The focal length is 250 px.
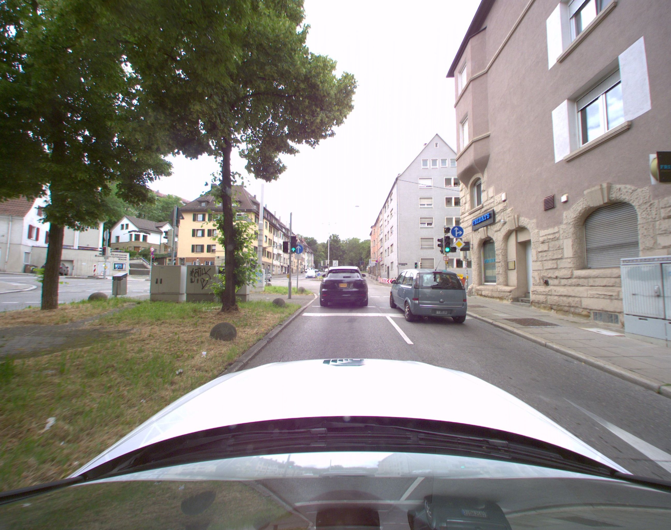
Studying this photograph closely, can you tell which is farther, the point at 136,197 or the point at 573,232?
the point at 573,232

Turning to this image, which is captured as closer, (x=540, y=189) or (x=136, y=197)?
(x=136, y=197)

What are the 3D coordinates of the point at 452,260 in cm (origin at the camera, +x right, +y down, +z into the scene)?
(1516, -44, 3400)

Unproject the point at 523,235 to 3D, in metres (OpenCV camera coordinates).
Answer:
(7.35, -1.11, 10.07)

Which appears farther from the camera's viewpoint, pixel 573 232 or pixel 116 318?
pixel 573 232

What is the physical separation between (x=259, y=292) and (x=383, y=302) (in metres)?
7.66

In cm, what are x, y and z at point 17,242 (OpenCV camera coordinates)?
(-3572, -232, 2776)

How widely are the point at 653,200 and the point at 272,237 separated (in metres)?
59.4

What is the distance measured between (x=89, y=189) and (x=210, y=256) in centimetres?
4537

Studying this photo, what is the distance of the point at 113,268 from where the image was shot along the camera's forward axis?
114ft

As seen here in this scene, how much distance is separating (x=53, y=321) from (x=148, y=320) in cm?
221

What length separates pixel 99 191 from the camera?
242 inches

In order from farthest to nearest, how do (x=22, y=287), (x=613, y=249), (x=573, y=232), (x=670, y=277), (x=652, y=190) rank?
(x=22, y=287)
(x=573, y=232)
(x=613, y=249)
(x=652, y=190)
(x=670, y=277)

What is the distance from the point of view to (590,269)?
7015 millimetres

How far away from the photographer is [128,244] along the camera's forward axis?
2197 inches

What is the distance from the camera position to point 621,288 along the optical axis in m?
5.57

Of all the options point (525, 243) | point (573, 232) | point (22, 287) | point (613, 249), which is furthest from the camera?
point (22, 287)

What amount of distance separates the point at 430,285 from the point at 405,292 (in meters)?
0.88

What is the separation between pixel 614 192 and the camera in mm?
6427

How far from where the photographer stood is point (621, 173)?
6262mm

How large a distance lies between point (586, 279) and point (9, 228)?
48.0 metres

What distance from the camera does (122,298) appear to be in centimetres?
926

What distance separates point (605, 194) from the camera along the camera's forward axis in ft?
21.7
